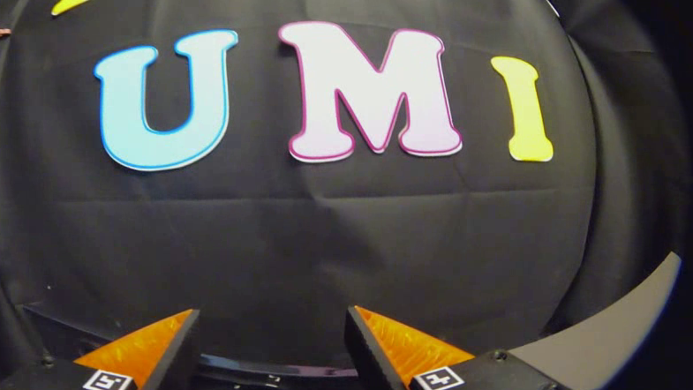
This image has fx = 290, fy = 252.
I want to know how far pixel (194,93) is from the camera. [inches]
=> 17.7 in.
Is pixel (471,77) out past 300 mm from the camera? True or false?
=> True.
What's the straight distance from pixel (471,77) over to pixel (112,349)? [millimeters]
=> 711 mm.
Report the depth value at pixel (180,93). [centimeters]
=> 44.5 cm.
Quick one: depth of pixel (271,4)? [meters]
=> 0.460 m.
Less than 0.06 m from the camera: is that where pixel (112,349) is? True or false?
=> False.
